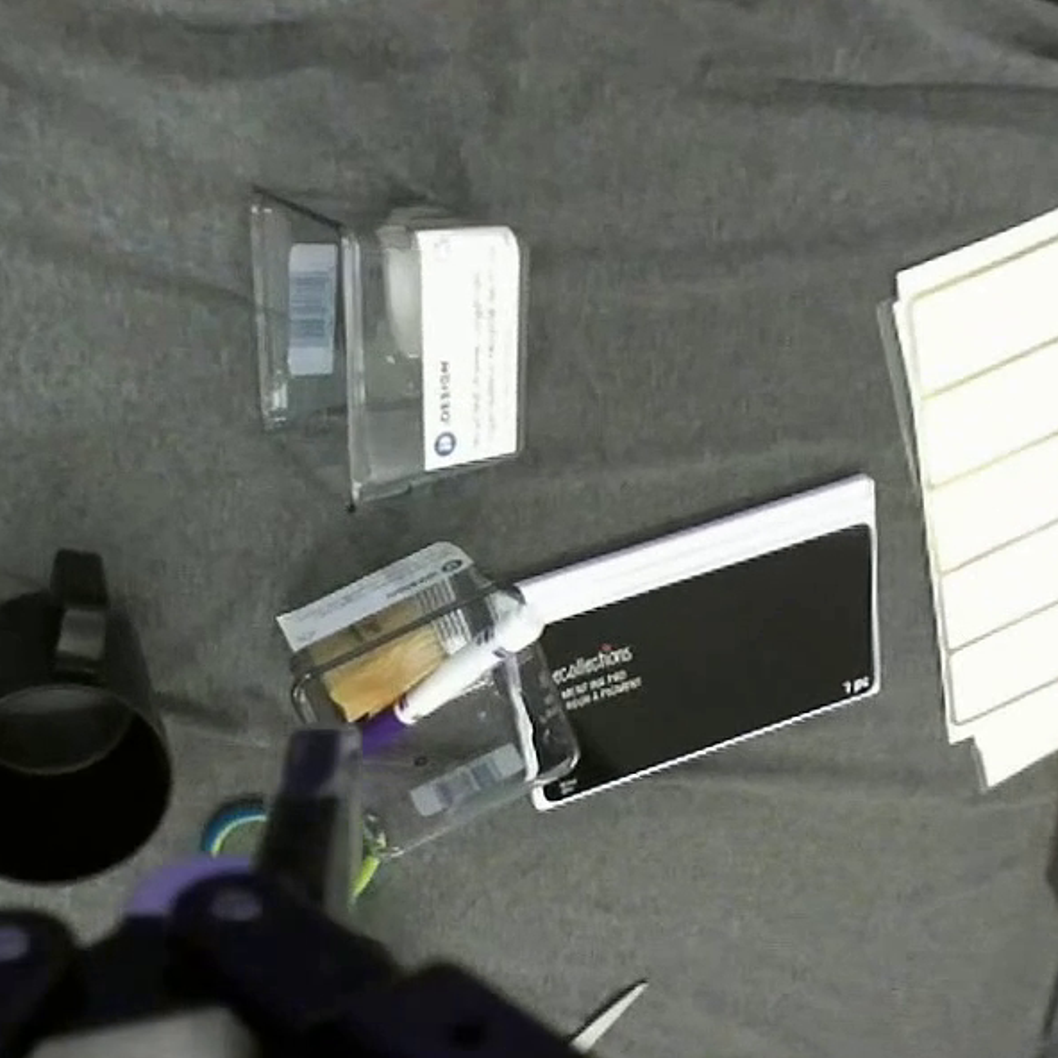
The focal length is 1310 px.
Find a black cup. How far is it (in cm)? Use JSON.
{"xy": [52, 746], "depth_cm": 55.9}
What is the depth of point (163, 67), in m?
0.480
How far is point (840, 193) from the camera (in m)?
0.575
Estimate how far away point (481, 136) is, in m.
0.522
